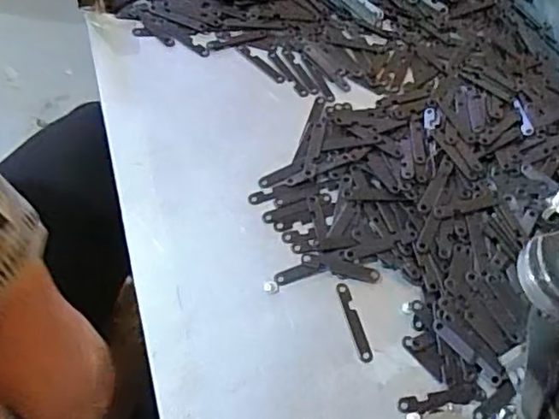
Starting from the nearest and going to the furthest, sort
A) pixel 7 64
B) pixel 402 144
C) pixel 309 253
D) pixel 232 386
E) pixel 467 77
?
pixel 232 386
pixel 309 253
pixel 402 144
pixel 467 77
pixel 7 64

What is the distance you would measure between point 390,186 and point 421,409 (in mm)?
150

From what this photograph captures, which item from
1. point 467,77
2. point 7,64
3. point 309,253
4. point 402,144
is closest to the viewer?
point 309,253

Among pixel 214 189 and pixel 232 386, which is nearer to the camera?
pixel 232 386

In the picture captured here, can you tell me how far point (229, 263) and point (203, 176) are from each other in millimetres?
68

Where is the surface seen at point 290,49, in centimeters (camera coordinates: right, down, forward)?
(0.9, -13.2, 48.9)

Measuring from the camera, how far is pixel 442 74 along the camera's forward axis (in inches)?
19.19

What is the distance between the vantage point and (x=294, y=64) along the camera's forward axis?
1.578 feet

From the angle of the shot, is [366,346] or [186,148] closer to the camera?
[366,346]

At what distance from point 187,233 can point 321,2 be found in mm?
250

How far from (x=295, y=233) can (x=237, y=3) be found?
8.59 inches

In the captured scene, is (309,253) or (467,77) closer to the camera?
(309,253)

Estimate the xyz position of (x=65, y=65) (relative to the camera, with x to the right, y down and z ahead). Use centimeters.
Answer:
(-52.8, -35.5, 146.2)

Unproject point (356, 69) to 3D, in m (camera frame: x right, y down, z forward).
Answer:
(0.063, -0.114, 0.483)

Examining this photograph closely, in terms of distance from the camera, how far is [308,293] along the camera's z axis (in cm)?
38.4

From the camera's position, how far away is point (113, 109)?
0.435m

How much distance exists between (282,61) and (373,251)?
18.3cm

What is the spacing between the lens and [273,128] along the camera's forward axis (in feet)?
1.453

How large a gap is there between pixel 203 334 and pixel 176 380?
0.032 metres

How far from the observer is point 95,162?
530mm

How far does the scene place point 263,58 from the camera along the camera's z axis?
19.01 inches

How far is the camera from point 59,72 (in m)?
1.467

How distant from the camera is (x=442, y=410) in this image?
35.1 centimetres
